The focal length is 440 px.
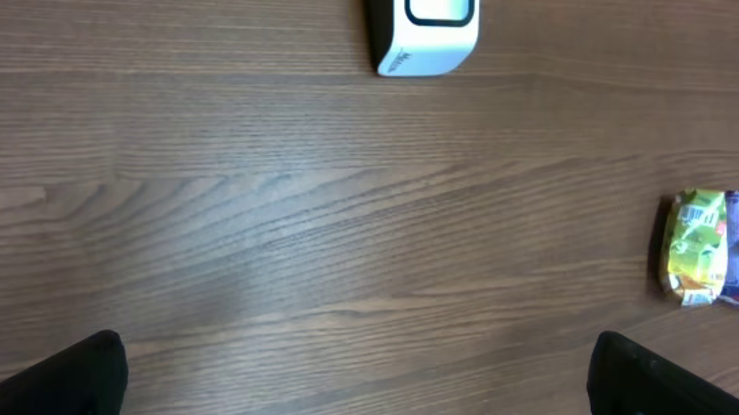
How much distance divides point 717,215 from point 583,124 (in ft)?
0.610

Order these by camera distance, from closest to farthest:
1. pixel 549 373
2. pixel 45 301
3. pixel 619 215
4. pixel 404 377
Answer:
1. pixel 45 301
2. pixel 404 377
3. pixel 549 373
4. pixel 619 215

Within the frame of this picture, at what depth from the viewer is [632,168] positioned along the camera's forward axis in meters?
0.561

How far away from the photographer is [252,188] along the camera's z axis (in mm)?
372

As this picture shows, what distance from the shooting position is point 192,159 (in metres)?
0.355

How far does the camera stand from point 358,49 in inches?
16.78

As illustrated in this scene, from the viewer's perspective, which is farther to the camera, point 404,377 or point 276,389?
point 404,377

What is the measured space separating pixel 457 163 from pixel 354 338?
202 millimetres

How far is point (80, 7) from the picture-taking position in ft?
1.093

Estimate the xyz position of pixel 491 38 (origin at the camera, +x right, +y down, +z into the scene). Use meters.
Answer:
(0.136, -0.188, 0.493)

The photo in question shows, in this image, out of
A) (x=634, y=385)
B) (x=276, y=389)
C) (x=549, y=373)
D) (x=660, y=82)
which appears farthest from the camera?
(x=660, y=82)

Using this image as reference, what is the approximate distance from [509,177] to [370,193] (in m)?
0.165

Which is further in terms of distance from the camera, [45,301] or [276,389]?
[276,389]

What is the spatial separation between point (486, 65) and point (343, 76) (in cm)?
17.0

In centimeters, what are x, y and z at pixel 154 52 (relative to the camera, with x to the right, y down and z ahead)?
(-17.7, -12.7, 35.2)

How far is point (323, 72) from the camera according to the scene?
0.409 metres

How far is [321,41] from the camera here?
0.412 metres

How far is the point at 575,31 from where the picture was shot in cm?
54.6

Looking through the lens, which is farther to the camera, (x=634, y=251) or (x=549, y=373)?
(x=634, y=251)

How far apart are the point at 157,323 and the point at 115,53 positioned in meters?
0.215

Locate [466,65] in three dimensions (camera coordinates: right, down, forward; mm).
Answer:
(103, -152, 475)

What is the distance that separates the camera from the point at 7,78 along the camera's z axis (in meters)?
0.309

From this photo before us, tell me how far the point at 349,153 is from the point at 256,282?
14.3 centimetres
